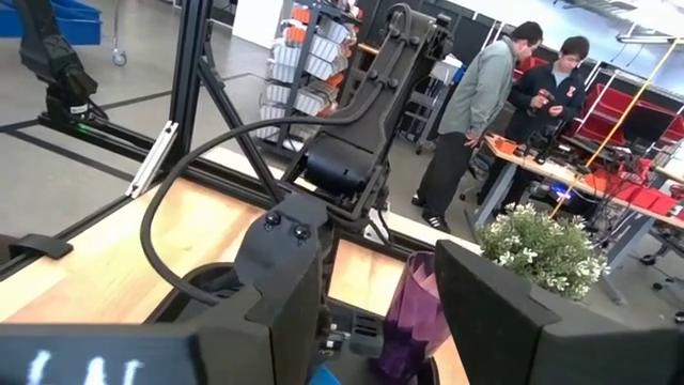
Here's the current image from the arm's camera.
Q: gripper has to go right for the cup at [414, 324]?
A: Yes
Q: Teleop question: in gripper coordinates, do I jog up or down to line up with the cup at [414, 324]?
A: Move down.
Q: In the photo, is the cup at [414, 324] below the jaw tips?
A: Yes.
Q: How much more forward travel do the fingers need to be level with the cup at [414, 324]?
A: About 8.8 inches, forward only.
